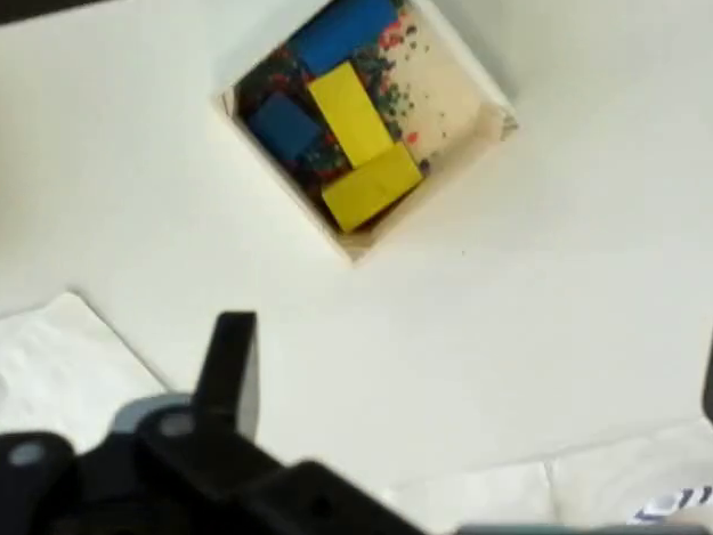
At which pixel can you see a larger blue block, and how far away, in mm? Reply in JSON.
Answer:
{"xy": [348, 25], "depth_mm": 482}

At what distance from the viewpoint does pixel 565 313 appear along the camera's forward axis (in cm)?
56.5

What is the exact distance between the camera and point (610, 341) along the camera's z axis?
22.51 inches

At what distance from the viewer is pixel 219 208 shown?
1.759ft

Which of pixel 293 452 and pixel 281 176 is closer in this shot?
pixel 281 176

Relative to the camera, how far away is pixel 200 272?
54.6 cm

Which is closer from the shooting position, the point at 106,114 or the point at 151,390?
the point at 106,114

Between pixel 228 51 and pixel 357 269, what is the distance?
16.1 centimetres

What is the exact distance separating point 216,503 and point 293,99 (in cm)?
44.1

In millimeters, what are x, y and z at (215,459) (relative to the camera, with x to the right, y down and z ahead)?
(-18, 25, 106)

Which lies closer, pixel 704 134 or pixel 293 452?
pixel 704 134

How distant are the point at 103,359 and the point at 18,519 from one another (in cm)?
48.2

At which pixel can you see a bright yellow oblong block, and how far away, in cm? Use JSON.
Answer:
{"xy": [348, 110], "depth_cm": 50.4}

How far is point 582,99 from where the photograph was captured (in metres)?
0.529

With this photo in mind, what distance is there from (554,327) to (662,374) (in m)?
0.082

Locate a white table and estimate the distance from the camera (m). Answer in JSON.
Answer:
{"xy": [635, 191], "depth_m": 0.545}

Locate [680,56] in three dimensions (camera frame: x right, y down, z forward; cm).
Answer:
(19.9, -13.0, 52.4)

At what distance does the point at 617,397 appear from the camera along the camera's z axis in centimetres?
58.3

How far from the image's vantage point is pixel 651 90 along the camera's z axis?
529 millimetres

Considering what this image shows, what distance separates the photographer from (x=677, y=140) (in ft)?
1.763

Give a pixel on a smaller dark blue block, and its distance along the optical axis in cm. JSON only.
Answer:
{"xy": [283, 127], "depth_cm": 50.5}
